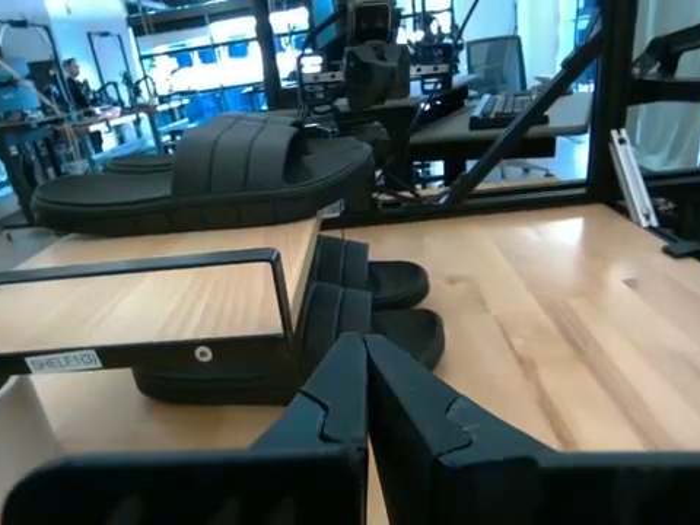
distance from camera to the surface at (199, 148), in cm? ~28.5 centimeters
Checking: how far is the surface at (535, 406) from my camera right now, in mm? ~339 millimeters
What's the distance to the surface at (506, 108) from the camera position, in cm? ~98.9 centimeters
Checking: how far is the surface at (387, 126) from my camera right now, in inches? ~39.3 inches
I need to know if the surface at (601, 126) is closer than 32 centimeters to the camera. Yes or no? no
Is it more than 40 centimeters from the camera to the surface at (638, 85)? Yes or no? yes
